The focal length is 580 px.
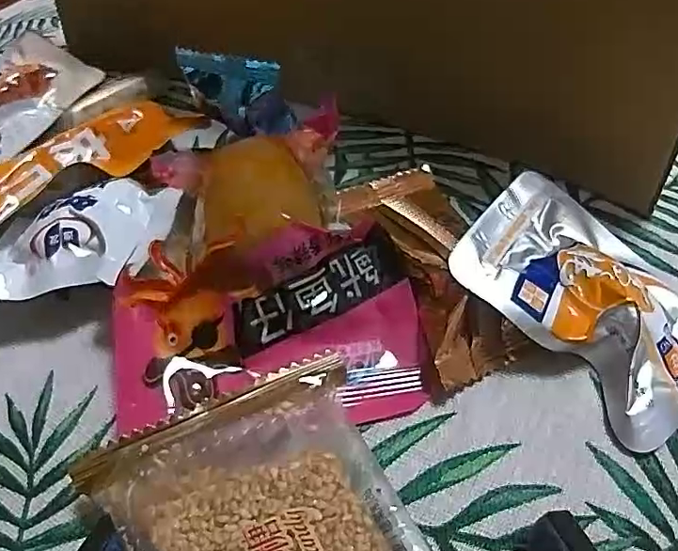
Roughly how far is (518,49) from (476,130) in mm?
39

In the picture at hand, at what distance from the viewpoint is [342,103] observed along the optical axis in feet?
0.76

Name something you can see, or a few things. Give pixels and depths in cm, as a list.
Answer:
- pink packet (312, 317): 14.5 cm
- silver pouch (594, 298): 14.2 cm

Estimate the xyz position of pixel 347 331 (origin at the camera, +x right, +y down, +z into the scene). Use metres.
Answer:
(0.002, 0.014, 0.147)

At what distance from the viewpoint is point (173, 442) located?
11.2 cm

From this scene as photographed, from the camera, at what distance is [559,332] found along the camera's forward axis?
13.6 cm

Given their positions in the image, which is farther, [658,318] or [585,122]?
[585,122]

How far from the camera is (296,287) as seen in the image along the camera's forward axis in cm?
14.4

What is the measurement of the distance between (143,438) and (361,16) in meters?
0.16

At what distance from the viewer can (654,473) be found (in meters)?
0.12

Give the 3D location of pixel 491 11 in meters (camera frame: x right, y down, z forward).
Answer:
(0.049, -0.088, 0.172)

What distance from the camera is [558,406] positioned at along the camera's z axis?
137mm

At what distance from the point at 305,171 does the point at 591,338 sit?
0.291 ft

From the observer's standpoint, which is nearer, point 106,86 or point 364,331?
point 364,331

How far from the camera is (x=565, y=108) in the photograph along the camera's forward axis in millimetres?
182

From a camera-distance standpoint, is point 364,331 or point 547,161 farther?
point 547,161

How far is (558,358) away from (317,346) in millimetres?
65

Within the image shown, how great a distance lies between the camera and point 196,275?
0.459 feet
